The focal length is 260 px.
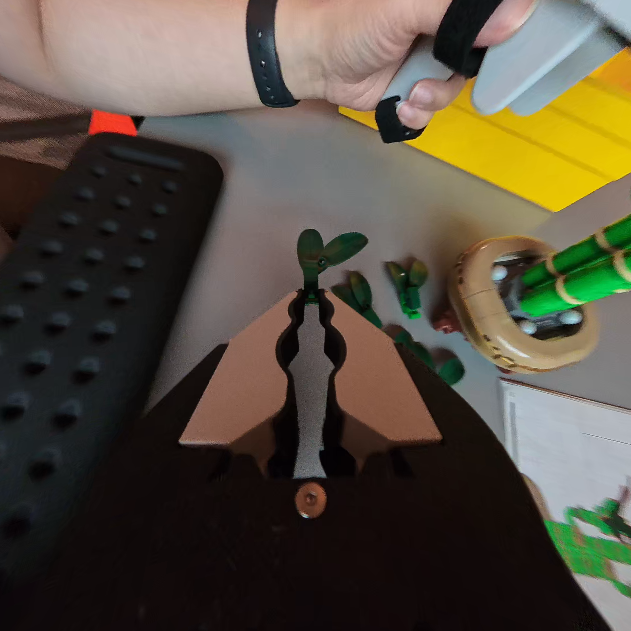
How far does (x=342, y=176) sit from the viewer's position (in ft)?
0.827

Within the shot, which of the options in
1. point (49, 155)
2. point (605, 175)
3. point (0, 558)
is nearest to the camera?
point (0, 558)

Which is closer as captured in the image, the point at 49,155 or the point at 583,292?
the point at 583,292

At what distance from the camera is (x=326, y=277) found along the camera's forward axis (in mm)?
211

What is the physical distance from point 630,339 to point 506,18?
29.5 centimetres

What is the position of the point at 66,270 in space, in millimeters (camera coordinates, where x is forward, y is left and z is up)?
(155, 146, 26)

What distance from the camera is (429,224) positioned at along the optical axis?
0.252m

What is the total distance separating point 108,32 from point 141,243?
0.162 m

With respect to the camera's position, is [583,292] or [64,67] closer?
[583,292]

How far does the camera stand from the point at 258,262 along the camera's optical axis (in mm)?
204

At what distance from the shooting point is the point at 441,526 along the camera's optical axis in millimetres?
47

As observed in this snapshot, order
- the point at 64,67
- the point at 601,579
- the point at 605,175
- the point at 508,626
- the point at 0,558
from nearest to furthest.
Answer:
the point at 508,626 < the point at 0,558 < the point at 601,579 < the point at 64,67 < the point at 605,175

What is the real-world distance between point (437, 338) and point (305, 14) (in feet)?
0.773

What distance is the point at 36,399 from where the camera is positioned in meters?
0.131

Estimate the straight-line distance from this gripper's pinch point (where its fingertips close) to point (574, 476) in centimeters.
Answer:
23.4

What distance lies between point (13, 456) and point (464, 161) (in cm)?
40.4

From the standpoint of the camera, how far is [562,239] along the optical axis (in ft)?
0.921

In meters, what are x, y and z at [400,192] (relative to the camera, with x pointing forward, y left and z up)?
(0.260, -0.083, 0.121)

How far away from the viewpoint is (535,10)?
0.368 ft

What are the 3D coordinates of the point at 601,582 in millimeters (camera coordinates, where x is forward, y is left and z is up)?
(169, -183, -171)

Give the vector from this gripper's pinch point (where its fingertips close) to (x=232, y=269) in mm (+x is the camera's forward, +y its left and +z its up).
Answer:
(44, 60, 21)

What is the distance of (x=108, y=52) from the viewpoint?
196mm

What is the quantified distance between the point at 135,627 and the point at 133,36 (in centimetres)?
30.6

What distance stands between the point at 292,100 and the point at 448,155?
6.83 inches

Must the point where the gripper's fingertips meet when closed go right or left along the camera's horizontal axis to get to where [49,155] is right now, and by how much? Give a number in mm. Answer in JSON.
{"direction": "left", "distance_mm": 973}

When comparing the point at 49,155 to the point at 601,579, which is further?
the point at 49,155

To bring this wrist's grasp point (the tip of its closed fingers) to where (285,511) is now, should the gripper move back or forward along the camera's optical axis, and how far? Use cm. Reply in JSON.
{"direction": "back", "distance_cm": 10.4}
